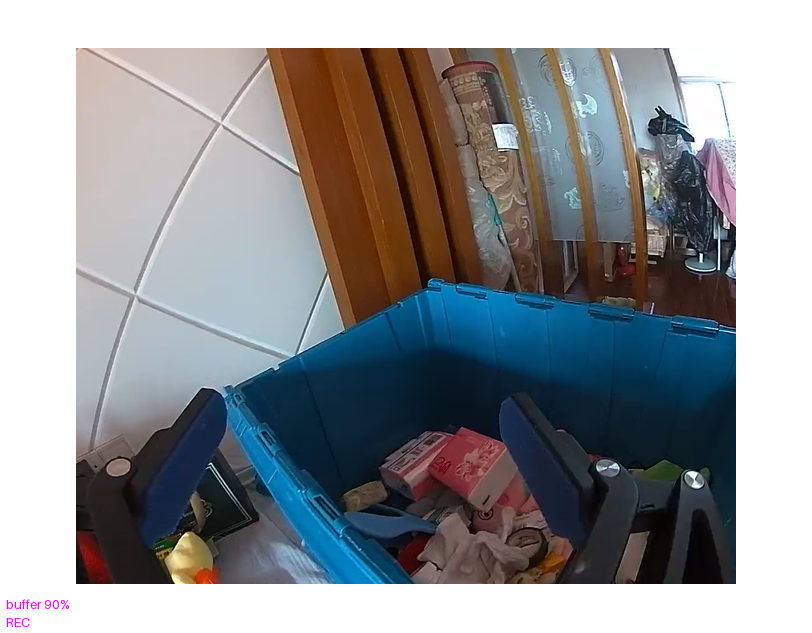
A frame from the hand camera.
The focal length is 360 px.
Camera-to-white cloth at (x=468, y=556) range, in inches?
About 12.9 inches

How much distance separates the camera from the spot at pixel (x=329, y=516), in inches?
About 8.5 inches

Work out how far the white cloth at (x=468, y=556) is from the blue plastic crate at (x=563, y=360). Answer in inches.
About 11.1 inches

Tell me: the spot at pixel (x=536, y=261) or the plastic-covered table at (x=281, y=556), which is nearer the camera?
The plastic-covered table at (x=281, y=556)

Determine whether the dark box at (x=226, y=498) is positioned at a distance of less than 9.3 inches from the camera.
No

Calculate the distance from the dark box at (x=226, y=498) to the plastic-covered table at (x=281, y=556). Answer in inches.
About 5.4 inches

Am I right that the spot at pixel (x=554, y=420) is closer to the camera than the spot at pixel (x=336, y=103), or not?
Yes

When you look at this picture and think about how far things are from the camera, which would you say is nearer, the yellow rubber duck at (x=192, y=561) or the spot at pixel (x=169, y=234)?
The yellow rubber duck at (x=192, y=561)

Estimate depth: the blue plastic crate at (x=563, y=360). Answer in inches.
About 18.1 inches

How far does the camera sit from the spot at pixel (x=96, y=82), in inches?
About 14.9 inches

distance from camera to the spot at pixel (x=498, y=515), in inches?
About 16.5 inches

